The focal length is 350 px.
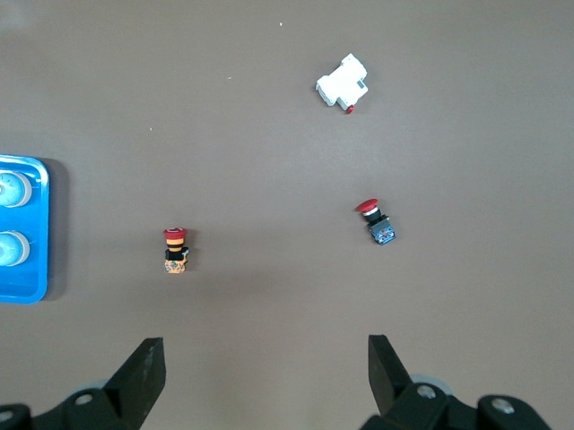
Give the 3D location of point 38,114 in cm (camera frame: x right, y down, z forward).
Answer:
(-45.0, -18.4, 61.7)

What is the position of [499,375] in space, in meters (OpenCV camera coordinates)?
(0.405, 0.308, 0.662)

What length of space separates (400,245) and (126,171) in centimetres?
51.7

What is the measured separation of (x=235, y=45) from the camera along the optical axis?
0.604 m

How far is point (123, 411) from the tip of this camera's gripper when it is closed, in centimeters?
6.7

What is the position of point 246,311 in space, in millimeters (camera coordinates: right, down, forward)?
(-81, 179, 652)

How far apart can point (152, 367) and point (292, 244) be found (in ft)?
1.663

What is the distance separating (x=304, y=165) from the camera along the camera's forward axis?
2.048ft

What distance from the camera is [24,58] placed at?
60.8 cm

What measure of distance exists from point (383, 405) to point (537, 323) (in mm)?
699

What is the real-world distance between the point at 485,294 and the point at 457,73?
1.338 ft

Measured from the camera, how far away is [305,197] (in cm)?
63.0

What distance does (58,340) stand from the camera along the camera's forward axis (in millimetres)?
661

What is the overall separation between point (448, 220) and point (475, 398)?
1.162 ft

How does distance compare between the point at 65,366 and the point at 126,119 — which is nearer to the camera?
the point at 126,119

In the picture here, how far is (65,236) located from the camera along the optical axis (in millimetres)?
640

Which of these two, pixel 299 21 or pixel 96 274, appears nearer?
pixel 299 21

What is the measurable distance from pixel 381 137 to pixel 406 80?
0.356ft

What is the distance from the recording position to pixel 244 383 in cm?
66.7

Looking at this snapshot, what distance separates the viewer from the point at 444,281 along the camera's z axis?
25.38 inches

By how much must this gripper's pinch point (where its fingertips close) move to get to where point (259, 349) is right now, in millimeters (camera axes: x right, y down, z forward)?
(-45, 195, 496)

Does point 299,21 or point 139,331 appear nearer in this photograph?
point 299,21

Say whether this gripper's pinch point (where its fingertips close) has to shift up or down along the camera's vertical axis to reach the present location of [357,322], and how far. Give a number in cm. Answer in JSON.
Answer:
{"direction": "down", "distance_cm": 14.2}

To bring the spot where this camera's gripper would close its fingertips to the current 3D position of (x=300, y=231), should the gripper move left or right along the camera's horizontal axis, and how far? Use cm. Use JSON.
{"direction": "right", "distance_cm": 3.1}

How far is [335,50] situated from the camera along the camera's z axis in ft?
1.981
